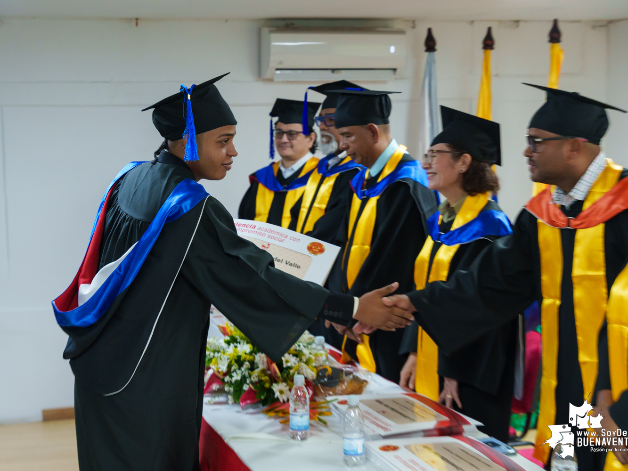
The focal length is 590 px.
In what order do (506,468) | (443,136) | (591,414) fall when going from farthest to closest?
(443,136) > (591,414) > (506,468)

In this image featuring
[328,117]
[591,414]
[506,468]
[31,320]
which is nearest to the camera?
[506,468]

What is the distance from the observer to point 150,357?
5.93 feet

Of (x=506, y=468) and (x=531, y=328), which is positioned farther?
(x=531, y=328)

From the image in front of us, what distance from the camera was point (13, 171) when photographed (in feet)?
15.7

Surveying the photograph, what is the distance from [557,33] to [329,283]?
10.6ft

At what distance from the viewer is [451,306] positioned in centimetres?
246

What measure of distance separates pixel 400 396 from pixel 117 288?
111 cm

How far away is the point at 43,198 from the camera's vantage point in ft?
15.9

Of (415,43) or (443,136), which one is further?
(415,43)

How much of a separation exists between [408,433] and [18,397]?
4.15 meters

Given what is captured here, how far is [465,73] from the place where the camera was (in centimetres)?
539

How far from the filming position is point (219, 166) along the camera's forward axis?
2081 millimetres

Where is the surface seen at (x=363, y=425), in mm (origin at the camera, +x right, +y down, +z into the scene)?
(153, 590, 1828)

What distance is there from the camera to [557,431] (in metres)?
1.98

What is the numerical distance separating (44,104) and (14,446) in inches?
106

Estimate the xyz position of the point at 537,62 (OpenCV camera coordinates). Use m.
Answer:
(2.06, -1.60, 5.47)

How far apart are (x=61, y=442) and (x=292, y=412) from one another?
3271 mm

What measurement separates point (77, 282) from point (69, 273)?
3.21m

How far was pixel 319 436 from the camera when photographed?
195cm

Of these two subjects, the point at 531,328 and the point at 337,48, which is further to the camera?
the point at 337,48

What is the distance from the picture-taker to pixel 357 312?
2378 mm

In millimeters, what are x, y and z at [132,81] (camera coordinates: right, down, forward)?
(-1527, -1292, 4914)
